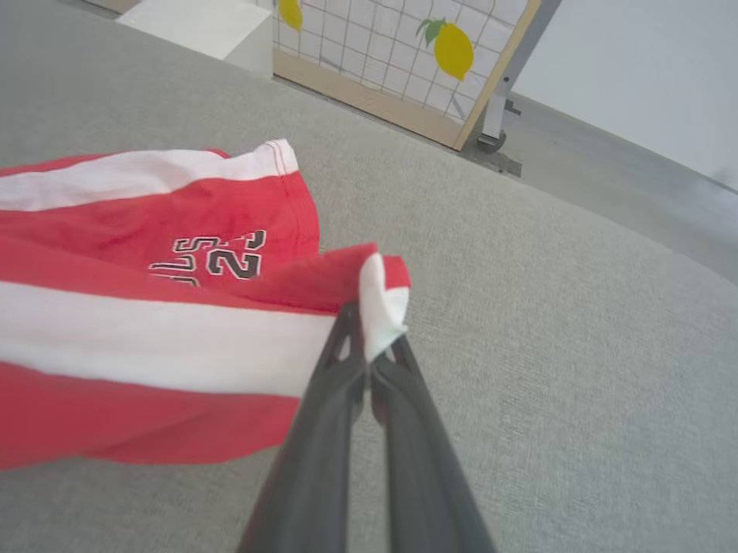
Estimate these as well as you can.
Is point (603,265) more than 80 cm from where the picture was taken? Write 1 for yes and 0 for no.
0
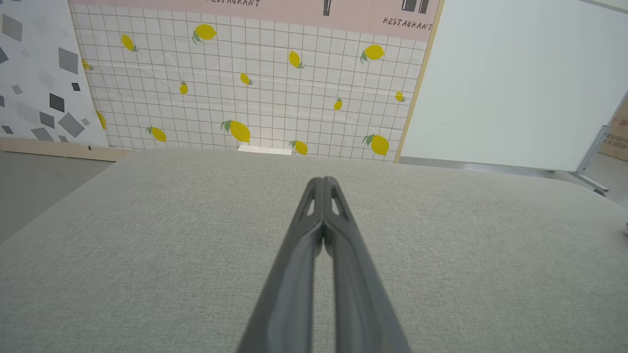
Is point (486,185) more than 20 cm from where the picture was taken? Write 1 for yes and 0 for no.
1
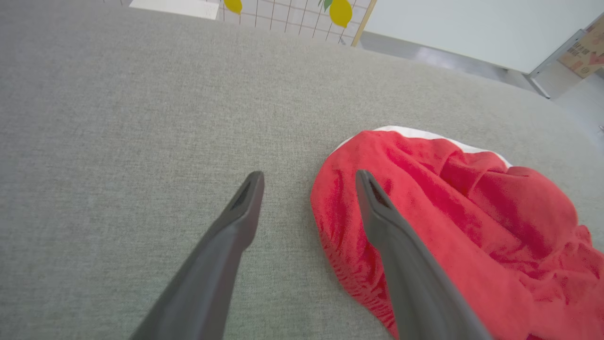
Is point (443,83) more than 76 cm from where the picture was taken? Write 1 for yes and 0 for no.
0
